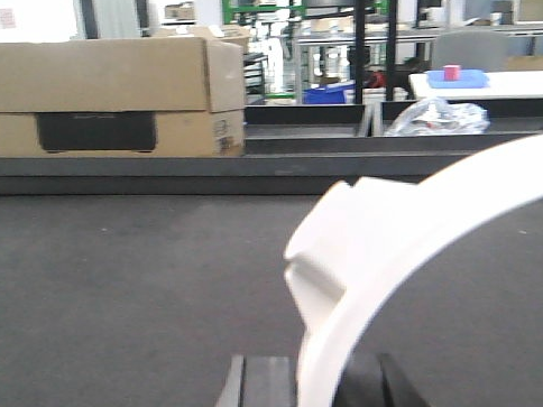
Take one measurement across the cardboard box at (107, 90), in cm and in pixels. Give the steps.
True size: about 21.2 cm
Endpoints: (107, 40), (107, 156)
Size in the image = 156 - 40 = 116 px
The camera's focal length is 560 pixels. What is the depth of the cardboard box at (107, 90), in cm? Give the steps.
Distance = focal length * true size / size in the image = 560 * 21.2 / 116 = 102.3 cm
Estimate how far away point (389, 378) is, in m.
0.100
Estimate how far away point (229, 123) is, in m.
1.144
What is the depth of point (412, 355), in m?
0.604
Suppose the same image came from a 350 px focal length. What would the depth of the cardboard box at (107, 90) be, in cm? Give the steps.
Distance = focal length * true size / size in the image = 350 * 21.2 / 116 = 64.0 cm
